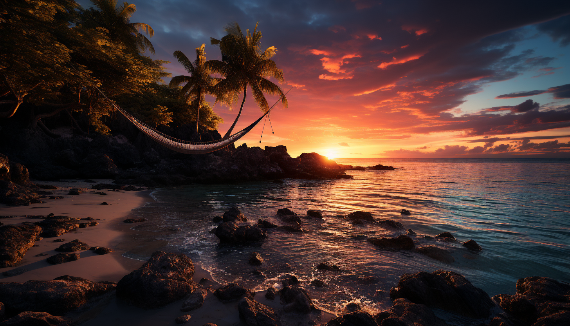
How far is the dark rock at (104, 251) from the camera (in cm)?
409.4
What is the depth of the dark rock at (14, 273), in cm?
302.5
